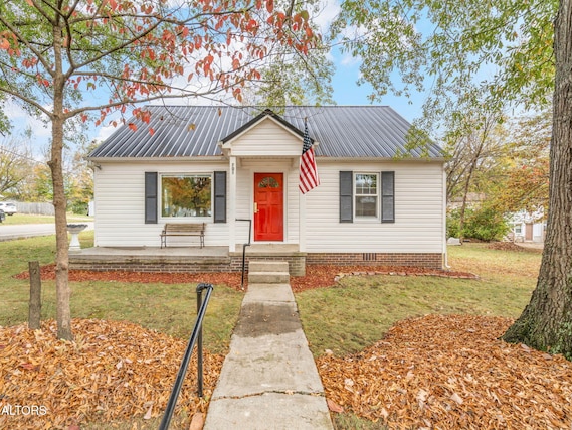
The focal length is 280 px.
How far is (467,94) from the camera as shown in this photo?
5690mm

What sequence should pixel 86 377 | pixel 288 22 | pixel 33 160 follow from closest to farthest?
pixel 86 377 → pixel 288 22 → pixel 33 160

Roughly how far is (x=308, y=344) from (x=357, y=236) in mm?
5343

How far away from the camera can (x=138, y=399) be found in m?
2.16

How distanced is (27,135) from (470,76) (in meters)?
12.6

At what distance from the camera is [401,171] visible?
27.2 ft

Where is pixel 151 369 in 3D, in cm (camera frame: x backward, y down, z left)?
(-252, 141, 124)

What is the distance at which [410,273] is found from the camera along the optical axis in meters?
7.50

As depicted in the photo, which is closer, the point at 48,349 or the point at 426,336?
the point at 48,349

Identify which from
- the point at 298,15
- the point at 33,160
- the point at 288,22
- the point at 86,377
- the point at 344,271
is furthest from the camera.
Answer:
the point at 33,160

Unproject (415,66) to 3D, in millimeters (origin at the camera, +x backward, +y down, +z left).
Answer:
(-5557, -2899, -2536)

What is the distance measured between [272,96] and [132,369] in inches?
159

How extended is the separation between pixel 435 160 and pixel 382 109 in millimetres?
4288

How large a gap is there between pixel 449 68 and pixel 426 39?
28.6 inches

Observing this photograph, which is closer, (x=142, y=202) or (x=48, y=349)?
(x=48, y=349)

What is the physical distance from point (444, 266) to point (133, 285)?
8351 millimetres

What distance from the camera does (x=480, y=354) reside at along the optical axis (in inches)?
108

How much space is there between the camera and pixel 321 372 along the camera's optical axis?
2.74m

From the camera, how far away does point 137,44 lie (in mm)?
3603

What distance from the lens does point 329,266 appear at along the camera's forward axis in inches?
320

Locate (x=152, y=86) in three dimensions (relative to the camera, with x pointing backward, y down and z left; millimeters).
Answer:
(-3521, -1649, 1718)

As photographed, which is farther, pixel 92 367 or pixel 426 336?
pixel 426 336

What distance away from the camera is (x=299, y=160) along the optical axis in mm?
7570
